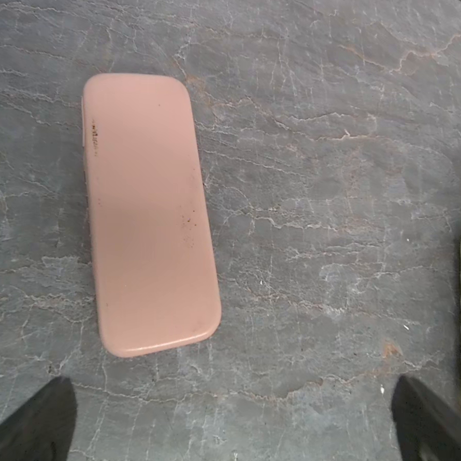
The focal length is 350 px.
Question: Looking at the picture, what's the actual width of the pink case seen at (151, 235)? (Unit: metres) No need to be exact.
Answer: 0.07

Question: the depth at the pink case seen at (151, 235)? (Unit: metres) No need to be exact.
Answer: 0.21

